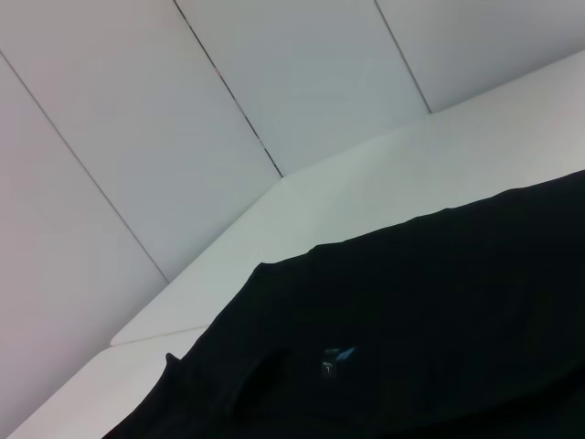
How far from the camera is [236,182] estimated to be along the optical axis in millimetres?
1204

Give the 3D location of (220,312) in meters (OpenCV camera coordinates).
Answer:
(-0.102, 0.121, 0.730)

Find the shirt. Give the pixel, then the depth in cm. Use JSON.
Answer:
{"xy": [439, 330], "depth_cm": 41.7}

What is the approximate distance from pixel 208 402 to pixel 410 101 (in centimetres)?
72.1

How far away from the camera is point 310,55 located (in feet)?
3.560

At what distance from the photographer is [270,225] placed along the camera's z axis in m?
0.994

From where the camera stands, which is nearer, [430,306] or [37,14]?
[430,306]

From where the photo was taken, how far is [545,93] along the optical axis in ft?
2.580

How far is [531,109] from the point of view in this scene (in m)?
0.758

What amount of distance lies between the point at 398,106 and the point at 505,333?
0.752 meters

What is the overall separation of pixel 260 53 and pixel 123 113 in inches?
11.81

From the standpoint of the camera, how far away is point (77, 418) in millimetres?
689

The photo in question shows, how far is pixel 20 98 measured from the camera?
0.920 metres

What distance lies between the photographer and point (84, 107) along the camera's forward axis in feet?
3.263

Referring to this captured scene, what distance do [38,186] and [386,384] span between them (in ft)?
2.413

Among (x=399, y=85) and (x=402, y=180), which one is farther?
(x=399, y=85)

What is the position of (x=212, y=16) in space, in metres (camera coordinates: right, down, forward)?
(-0.174, -0.415, 1.134)

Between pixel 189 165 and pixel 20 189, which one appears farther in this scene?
pixel 189 165
